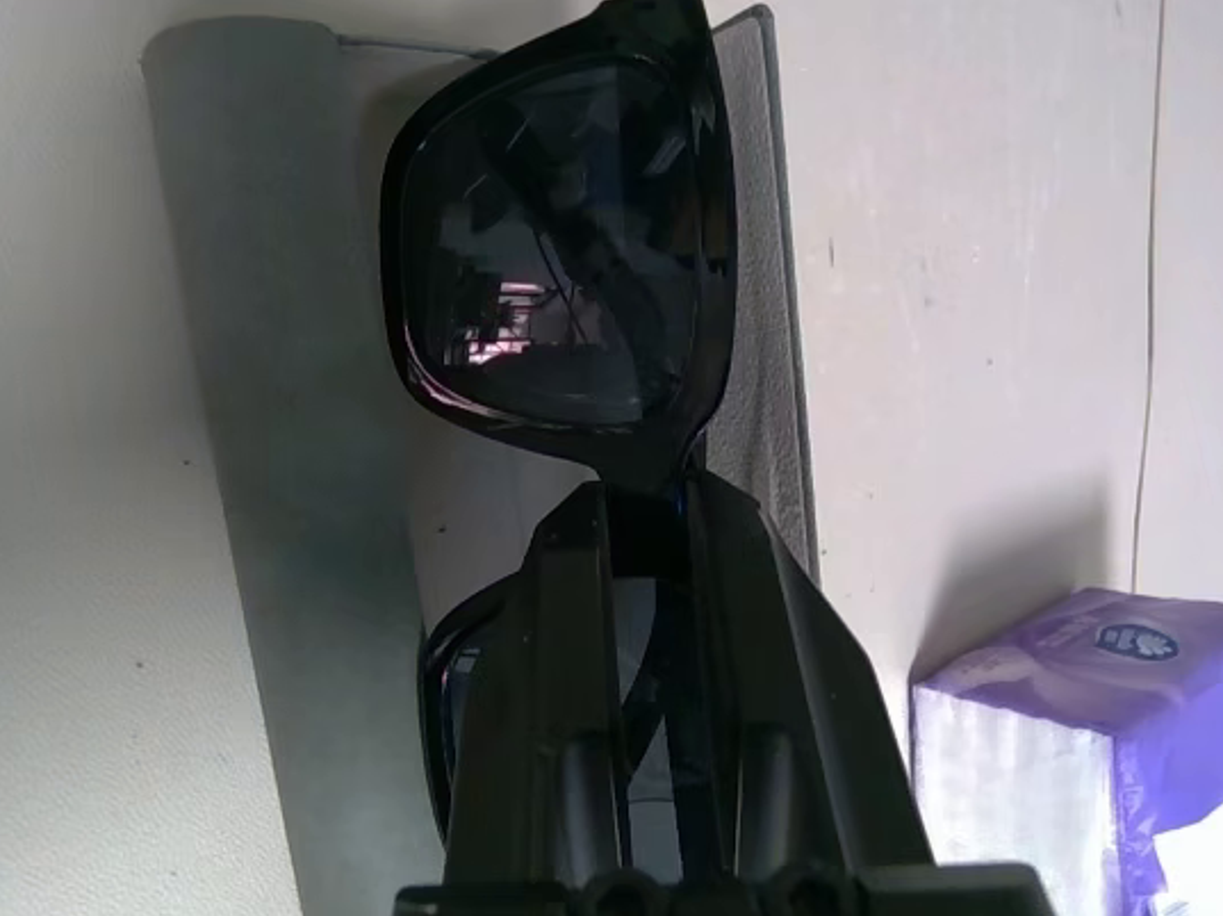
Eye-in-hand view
the black sunglasses width (real): 0.048 m
the black sunglasses z distance from camera: 0.120 m
